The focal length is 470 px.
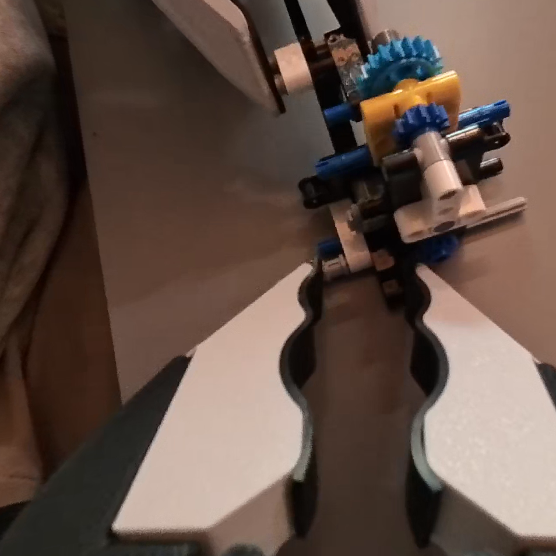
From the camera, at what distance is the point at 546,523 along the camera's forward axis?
2.20 inches

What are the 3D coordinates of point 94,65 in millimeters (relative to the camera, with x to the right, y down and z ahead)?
(-71, -87, 222)

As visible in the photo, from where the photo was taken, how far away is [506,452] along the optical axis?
67 mm

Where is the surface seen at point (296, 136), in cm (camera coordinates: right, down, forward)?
(1.0, -5.2, 18.3)

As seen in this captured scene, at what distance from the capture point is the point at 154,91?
0.209m

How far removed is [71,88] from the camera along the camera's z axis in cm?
24.1

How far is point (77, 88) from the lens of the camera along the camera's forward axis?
22.0cm

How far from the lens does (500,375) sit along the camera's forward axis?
8.2cm

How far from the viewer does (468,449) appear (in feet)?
0.224

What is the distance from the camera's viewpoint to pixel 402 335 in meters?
0.148

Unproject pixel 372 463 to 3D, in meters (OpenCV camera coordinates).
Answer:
(0.031, 0.058, 0.138)

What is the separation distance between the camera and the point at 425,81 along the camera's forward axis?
0.110 m
